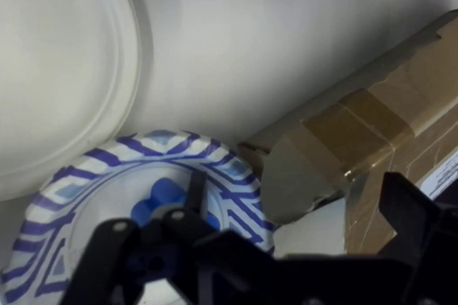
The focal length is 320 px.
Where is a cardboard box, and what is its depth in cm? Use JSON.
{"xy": [414, 125], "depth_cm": 18.3}
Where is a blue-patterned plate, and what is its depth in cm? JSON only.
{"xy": [129, 176], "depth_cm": 20.0}
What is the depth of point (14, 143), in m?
0.172
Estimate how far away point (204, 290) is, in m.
0.099
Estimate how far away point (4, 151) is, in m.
0.170
